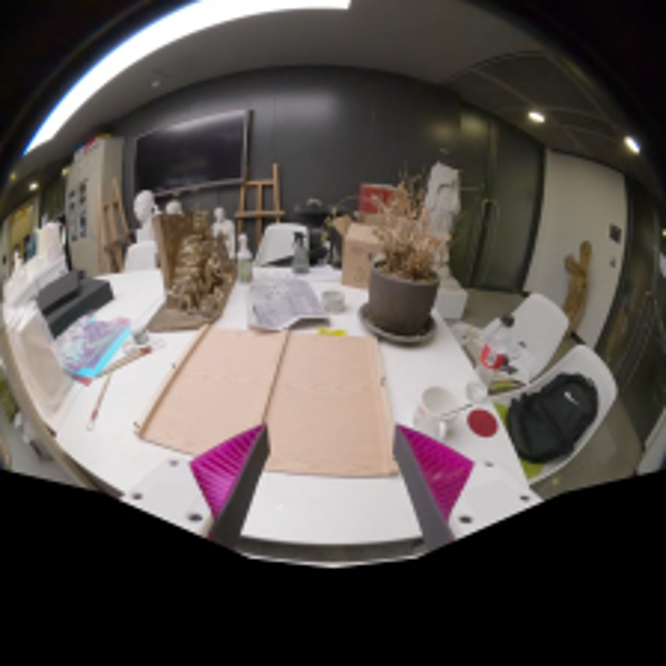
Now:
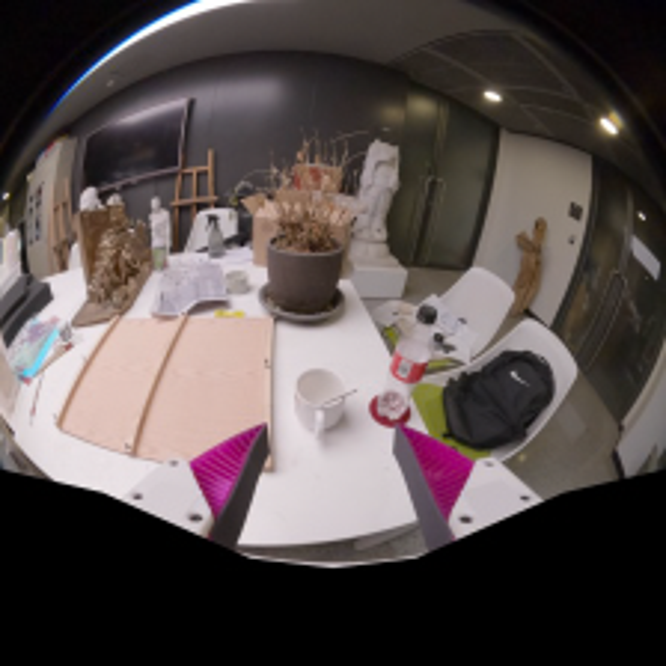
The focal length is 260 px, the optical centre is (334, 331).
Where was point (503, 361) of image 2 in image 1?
[560, 382]
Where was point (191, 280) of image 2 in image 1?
[283, 296]
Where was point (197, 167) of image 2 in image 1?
[262, 181]
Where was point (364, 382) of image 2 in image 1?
[461, 399]
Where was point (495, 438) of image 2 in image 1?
[548, 451]
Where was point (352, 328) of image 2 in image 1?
[443, 351]
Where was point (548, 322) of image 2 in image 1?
[592, 345]
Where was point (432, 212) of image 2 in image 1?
[488, 234]
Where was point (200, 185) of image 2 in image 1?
[266, 199]
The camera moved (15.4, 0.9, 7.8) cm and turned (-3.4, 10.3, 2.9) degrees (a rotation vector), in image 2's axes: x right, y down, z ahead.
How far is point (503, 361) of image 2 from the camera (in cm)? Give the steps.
In image 1: (560, 382)
Lens distortion: too large to triangulate
Depth by eye ≈ 82.9 cm
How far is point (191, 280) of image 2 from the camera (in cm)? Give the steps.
In image 1: (283, 296)
Lens distortion: too large to triangulate
Depth by eye ≈ 85.9 cm
